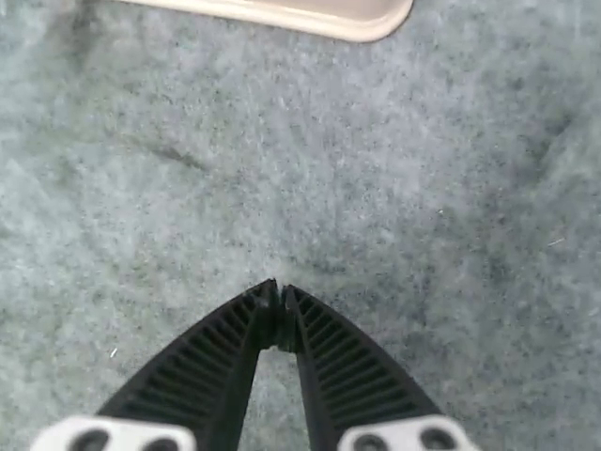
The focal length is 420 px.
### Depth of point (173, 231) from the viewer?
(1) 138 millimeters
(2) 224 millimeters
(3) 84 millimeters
1

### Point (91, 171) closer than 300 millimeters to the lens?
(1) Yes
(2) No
1

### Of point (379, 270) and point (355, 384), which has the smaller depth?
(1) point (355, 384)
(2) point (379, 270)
1

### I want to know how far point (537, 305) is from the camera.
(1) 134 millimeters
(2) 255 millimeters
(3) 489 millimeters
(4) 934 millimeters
1

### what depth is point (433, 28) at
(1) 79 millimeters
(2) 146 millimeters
2

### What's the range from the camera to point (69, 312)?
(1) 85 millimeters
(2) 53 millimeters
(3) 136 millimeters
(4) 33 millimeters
3

